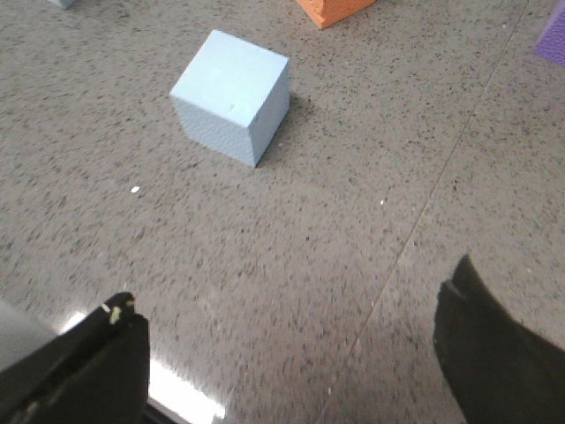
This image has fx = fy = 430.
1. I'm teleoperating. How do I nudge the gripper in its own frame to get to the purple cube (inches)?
8.6 inches right / 2.5 inches up / 11.2 inches forward
